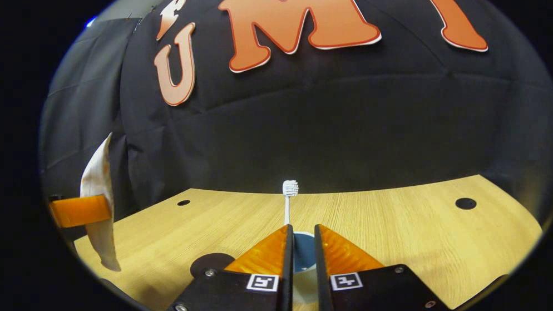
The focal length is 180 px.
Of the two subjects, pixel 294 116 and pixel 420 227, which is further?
pixel 294 116

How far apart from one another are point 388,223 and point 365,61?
0.380 metres

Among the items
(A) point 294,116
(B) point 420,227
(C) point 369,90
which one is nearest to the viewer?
(B) point 420,227

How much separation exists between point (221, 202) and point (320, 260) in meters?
0.537

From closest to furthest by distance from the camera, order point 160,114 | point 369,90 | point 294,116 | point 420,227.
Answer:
point 420,227
point 369,90
point 294,116
point 160,114

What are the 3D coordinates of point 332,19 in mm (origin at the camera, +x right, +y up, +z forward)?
(105, 327, 255)

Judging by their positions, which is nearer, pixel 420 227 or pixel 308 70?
pixel 420 227

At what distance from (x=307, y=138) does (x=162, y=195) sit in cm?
81.0

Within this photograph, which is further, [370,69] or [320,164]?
[320,164]

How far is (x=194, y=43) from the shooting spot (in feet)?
1.389

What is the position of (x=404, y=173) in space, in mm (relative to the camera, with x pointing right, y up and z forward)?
(312, -54, 355)

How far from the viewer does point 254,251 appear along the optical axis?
10.6 centimetres

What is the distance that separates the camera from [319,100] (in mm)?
365

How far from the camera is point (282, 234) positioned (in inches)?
5.21

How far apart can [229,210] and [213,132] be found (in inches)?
10.97

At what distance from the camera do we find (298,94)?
0.378m

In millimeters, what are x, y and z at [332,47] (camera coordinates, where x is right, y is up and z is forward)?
(108, 254, 292)

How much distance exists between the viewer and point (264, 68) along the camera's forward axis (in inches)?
14.91

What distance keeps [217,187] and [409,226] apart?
2.109ft

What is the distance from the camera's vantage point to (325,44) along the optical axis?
0.293 metres

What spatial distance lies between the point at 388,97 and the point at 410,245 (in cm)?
33.0

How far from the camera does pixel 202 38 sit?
40.5cm

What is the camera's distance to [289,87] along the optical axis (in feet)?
1.243
